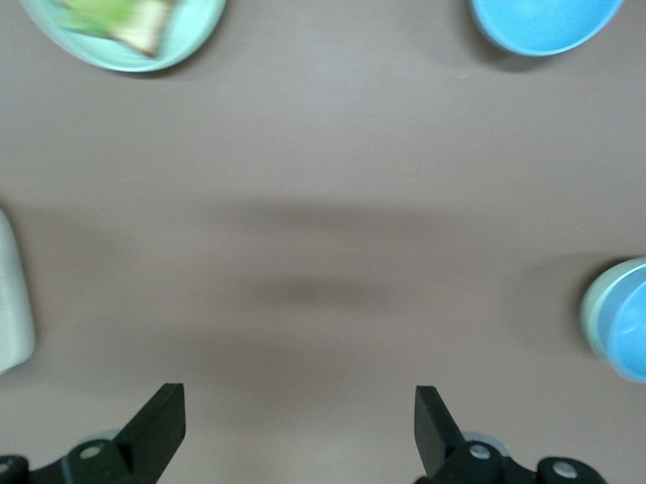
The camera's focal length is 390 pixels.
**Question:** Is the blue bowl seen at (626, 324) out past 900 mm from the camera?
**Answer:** No.

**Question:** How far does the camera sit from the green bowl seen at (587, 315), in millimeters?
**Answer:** The green bowl seen at (587, 315) sits about 443 mm away.

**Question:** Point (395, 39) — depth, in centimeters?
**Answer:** 39.9 cm or so.

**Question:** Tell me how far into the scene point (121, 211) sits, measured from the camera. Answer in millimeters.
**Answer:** 456 mm.

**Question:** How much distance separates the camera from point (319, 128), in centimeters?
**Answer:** Approximately 42.6 cm.

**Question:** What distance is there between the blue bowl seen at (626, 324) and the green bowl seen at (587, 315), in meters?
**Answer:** Somewhere around 0.036 m.

